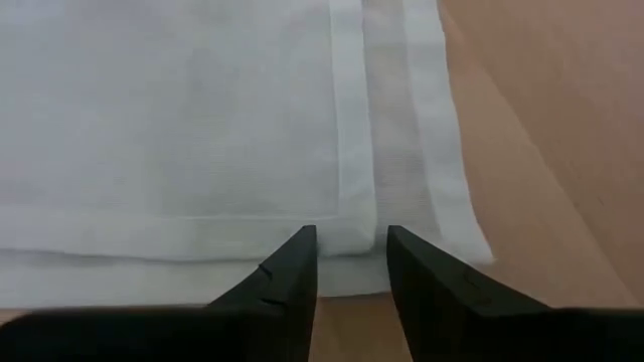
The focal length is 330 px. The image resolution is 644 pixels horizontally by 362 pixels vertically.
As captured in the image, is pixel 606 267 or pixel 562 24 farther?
pixel 562 24

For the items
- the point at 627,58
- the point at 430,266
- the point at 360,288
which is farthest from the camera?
the point at 627,58

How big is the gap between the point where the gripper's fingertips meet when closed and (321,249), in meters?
0.013

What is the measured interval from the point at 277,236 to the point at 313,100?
0.054 m

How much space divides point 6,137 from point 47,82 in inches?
1.02

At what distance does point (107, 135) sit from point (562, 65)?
0.183 m

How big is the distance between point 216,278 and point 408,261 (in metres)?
0.064

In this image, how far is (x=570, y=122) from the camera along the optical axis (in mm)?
124

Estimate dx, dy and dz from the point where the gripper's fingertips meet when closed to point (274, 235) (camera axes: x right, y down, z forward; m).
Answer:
(-0.028, 0.000, 0.003)

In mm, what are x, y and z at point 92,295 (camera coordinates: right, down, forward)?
(-79, 38, 108)

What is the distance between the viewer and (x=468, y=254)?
11.2 cm

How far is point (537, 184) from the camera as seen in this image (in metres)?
0.118

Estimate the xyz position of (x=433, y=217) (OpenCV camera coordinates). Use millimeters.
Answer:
(38, 13, 115)

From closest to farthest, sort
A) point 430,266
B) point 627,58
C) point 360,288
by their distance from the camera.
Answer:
1. point 430,266
2. point 360,288
3. point 627,58

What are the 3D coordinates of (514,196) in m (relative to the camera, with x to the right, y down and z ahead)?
(0.068, 0.005, 0.117)

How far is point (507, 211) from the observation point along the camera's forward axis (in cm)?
11.6

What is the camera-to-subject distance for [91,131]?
0.408 ft

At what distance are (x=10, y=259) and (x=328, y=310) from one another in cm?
11.2

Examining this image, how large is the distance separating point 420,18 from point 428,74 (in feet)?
0.091

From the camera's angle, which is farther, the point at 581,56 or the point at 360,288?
the point at 581,56

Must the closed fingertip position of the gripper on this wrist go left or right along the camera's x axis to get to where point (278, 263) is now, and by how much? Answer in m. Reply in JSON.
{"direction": "left", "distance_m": 0.021}

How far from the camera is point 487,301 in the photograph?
61 mm

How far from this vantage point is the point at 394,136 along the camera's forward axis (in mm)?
123

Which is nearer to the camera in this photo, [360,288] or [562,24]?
[360,288]

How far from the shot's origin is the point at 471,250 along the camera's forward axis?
0.112m

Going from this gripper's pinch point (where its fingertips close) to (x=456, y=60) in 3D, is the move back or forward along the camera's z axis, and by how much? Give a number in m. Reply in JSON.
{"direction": "forward", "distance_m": 0.023}

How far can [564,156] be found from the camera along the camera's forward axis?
0.121m
